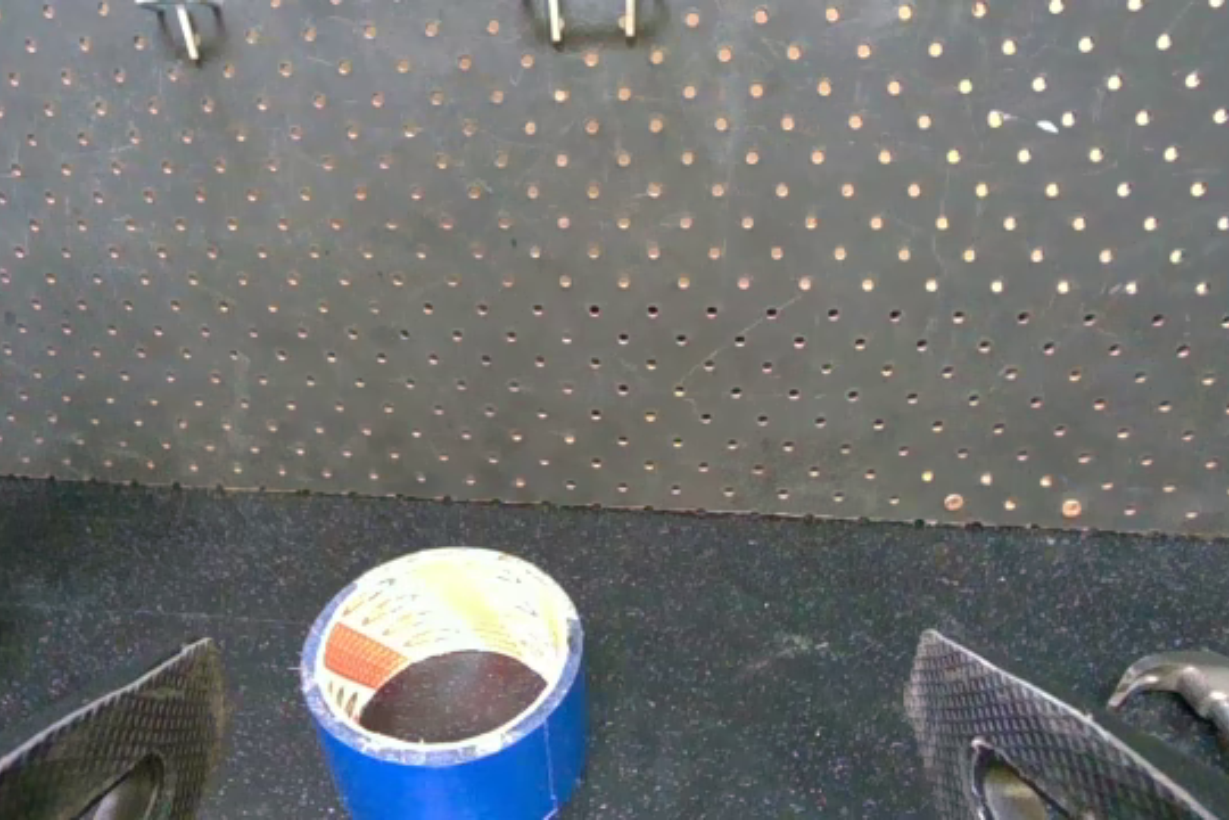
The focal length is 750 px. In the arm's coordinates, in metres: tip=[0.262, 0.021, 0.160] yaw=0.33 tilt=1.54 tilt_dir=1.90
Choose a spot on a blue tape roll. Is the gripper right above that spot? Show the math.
Blue tape roll: pixel (449, 679)
Spot straight below the gripper: below the image
Gap right in the image ≈ -0.054 m
Gap up in the image ≈ 0.125 m
Image right, in the arm's axes = (cos(yaw), sin(yaw)) = (cos(0.33), sin(0.33)) = (0.946, 0.324)
Image up, in the arm's axes = (-sin(yaw), cos(yaw)) = (-0.324, 0.946)
Move = gap right · image right + gap up · image up = -0.054 · (0.946, 0.324) + 0.125 · (-0.324, 0.946) = (-0.092, 0.101) m
Target = tip + move = (0.262, 0.021) + (-0.092, 0.101) = (0.170, 0.122) m
Distance to move = √((-0.092)² + 0.101²) = 0.137 m
Lined up (within 0.02 m)? 0.137 ≥ 0.02, so no
